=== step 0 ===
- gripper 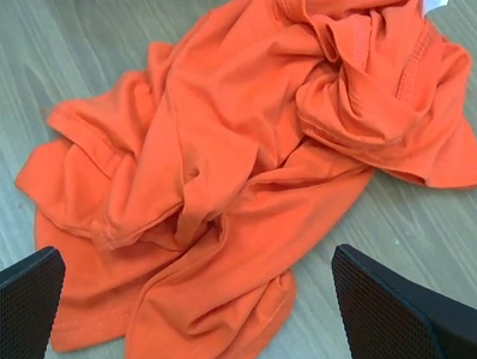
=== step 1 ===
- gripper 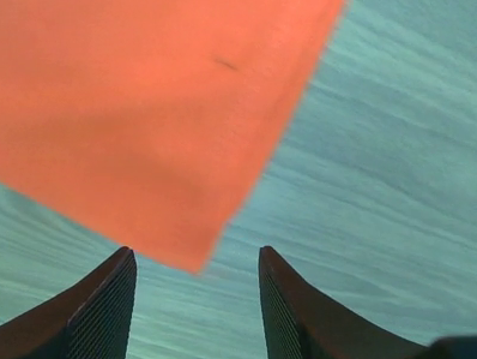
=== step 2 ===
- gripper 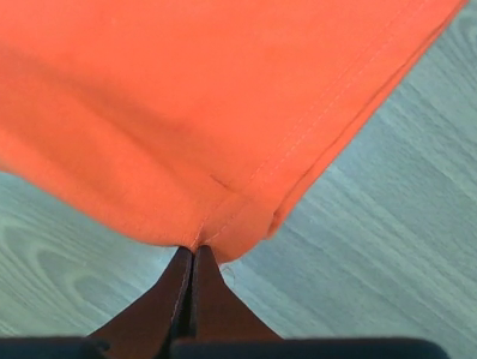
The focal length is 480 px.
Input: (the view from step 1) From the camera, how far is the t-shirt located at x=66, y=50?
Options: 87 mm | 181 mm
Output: 181 mm
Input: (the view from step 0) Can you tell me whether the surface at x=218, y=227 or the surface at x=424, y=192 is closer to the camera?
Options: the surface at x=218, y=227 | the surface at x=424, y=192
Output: the surface at x=218, y=227
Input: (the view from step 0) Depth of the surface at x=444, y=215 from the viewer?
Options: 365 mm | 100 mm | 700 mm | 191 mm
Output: 365 mm
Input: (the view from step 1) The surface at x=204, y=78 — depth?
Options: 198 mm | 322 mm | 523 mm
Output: 198 mm
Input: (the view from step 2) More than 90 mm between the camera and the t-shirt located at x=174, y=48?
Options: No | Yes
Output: Yes
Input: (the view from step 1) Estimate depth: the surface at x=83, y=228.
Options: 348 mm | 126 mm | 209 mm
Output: 209 mm
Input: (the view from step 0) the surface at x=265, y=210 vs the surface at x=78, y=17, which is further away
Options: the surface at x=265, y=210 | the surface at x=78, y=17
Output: the surface at x=78, y=17
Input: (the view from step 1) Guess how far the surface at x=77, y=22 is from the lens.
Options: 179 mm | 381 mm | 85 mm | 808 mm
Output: 179 mm
